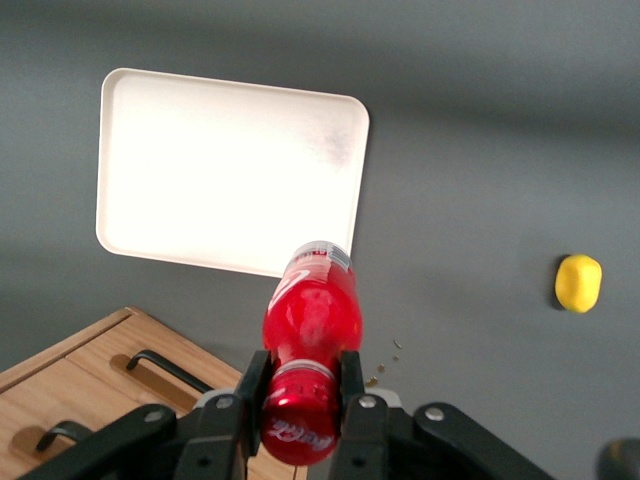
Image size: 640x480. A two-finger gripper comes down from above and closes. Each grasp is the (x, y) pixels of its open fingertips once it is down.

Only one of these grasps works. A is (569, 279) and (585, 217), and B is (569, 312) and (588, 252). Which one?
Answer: B

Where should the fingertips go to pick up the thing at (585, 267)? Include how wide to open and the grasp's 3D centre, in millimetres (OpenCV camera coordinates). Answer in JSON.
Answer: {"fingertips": [[547, 283], [602, 286]], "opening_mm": 79, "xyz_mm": [358, 64, 547]}

